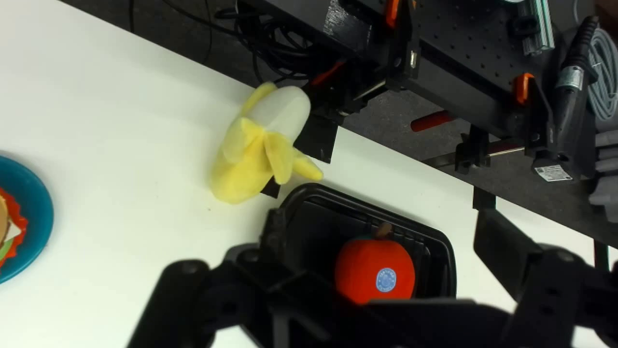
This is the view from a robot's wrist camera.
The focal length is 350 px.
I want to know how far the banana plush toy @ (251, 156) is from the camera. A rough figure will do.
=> Around 0.28 meters.
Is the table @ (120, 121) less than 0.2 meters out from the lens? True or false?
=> false
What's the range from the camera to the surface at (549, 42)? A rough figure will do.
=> Around 0.44 meters.
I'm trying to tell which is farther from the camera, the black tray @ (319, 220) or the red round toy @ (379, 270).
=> That would be the black tray.
